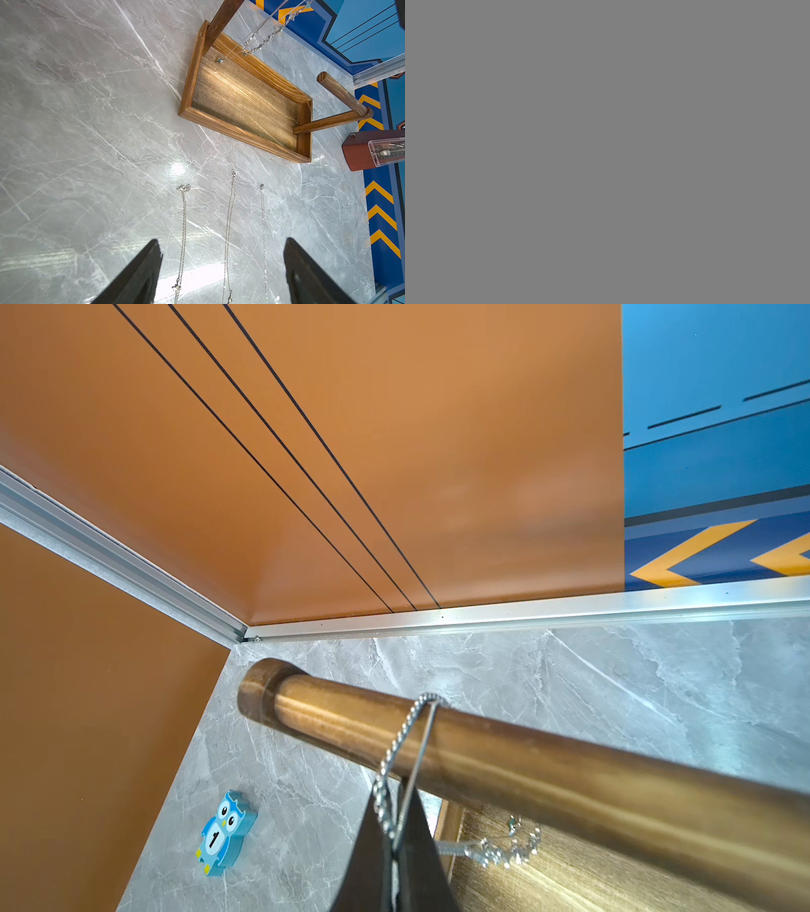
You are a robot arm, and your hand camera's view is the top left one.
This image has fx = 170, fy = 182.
the tray near (238, 132) left/right from fingers (mm): right by 25
remaining stroke from the fingertips to the tray near (238, 132) (mm): 209
